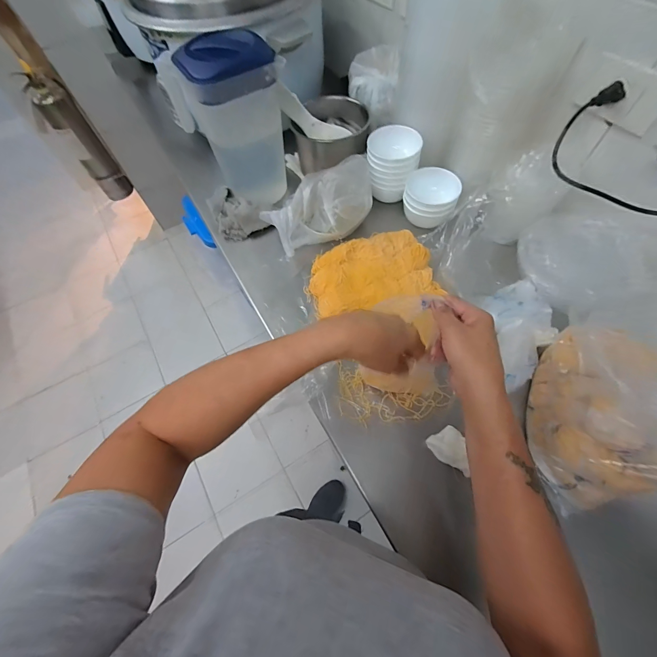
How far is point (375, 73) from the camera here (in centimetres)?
72.6

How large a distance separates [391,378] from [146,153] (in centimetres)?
185.5

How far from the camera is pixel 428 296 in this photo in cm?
37.9

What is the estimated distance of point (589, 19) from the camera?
45.2 cm

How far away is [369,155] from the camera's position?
0.64m

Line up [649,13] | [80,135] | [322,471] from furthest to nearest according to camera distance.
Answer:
[80,135]
[322,471]
[649,13]

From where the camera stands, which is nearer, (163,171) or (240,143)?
(240,143)

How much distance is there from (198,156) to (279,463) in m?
1.15

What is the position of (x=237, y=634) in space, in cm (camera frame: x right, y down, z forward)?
(-5.0, 16.9, 17.0)

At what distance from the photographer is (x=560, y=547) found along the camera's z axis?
0.26 m

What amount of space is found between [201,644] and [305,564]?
7.5cm

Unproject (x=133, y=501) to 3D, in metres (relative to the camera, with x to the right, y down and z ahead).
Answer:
(-0.134, 0.119, 0.213)

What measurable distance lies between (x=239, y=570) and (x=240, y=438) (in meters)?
1.18

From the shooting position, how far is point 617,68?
0.45 meters

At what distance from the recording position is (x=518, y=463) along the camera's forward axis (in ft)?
0.92

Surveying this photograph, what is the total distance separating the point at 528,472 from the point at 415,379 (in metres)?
0.23

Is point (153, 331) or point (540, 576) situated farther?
point (153, 331)

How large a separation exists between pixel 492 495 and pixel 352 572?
15.1 centimetres

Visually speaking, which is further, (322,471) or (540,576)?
(322,471)

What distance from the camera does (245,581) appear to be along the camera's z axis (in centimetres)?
19.6

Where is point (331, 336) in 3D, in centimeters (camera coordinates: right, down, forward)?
(0.2, 0.8, 28.5)

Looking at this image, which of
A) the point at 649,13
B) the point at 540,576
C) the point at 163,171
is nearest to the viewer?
the point at 540,576

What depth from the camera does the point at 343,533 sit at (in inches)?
13.95
